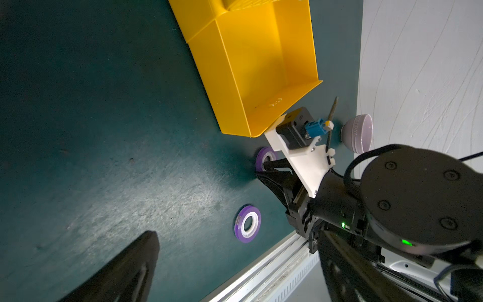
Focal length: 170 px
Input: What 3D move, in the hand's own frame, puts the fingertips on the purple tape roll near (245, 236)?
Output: 0.3in right; 6.1in down; 4.7in forward
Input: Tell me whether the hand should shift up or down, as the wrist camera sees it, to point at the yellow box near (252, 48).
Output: up
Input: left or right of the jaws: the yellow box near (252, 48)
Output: right
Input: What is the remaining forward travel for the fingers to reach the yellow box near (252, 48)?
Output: 8.8in
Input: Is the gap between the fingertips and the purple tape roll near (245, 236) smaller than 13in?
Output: yes
